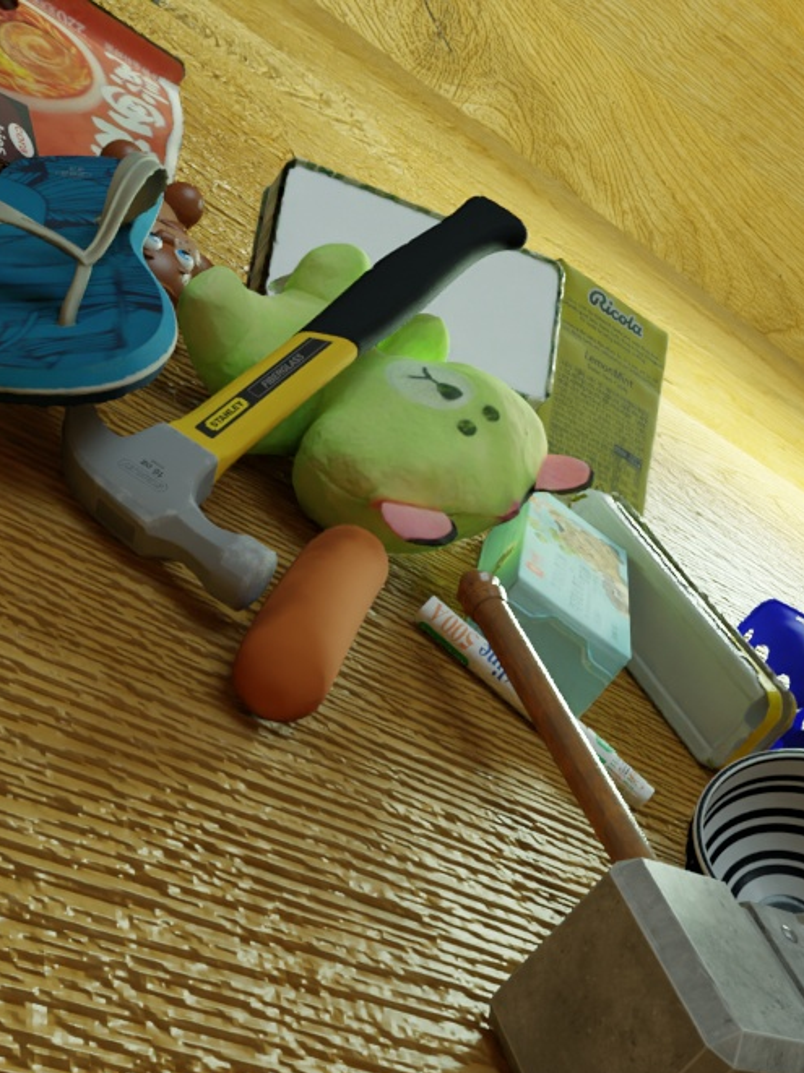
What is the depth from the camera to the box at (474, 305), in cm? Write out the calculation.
Opposite edges: (260, 217), (559, 339)
Real size parallel to the image plane ≈ 20.8 cm
Apparent size = √((559 - 260)² + (339 - 217)²) = 323 px
Focal length ≈ 1490 px
Distance from the camera = focal length × real size / apparent size = 1490 × 20.8 / 323 = 96.0 cm
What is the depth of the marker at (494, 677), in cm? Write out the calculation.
Opposite edges: (421, 604), (647, 802)
Real size parallel to the image plane ≈ 14.9 cm
Apparent size = √((647 - 421)² + (802 - 604)²) = 300 px
Distance from the camera = focal length × real size / apparent size = 1490 × 14.9 / 300 = 74.0 cm
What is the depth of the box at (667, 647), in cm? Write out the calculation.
Opposite edges: (568, 497), (762, 749)
Real size parallel to the image plane ≈ 19.3 cm
Apparent size = √((762 - 568)² + (749 - 497)²) = 318 px
Distance from the camera = focal length × real size / apparent size = 1490 × 19.3 / 318 = 90.4 cm
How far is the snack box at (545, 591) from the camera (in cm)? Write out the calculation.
Opposite edges: (519, 511), (623, 669)
Real size parallel to the image plane ≈ 10.5 cm
Apparent size = √((623 - 519)² + (669 - 511)²) = 189 px
Distance from the camera = focal length × real size / apparent size = 1490 × 10.5 / 189 = 82.8 cm
